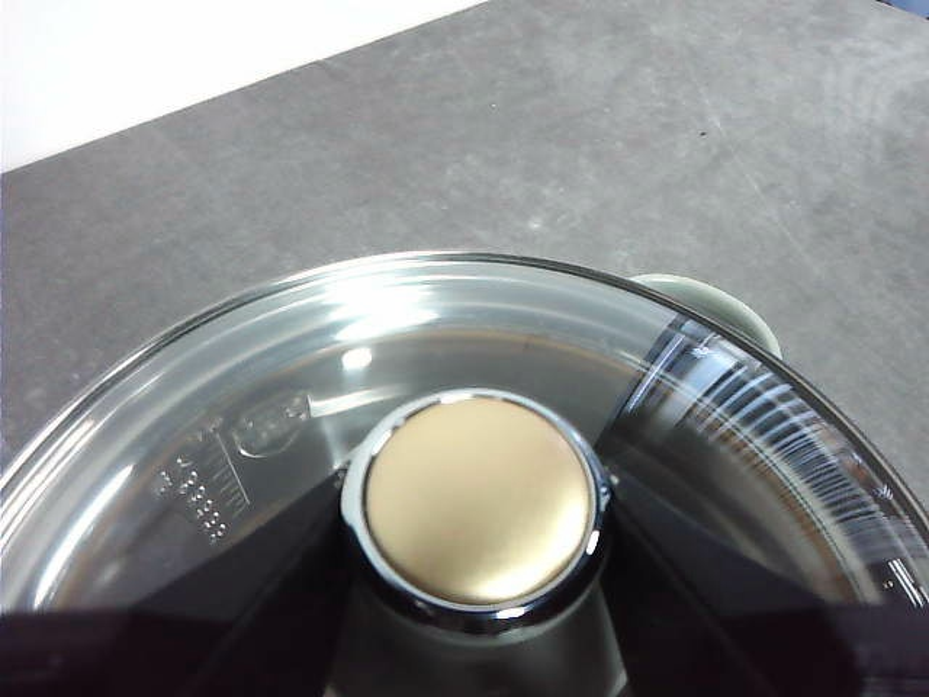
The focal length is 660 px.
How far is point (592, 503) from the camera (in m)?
0.101
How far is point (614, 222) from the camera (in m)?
0.460
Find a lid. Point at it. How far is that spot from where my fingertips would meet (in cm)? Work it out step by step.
Where the fingertips would meet: pixel (475, 482), depth ≈ 13.3 cm
Lid: pixel (221, 429), depth ≈ 17.4 cm
Ahead = object depth - fingertip depth = 17.4 - 13.3 = 4.1 cm
Right of the fingertips ≈ -6.7 cm
Down from the fingertips ≈ -0.6 cm
Straight-line distance = √(ahead² + right² + down²) = √(4.1² + (-6.7)² + (-0.6)²) = 7.9 cm
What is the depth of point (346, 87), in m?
0.563
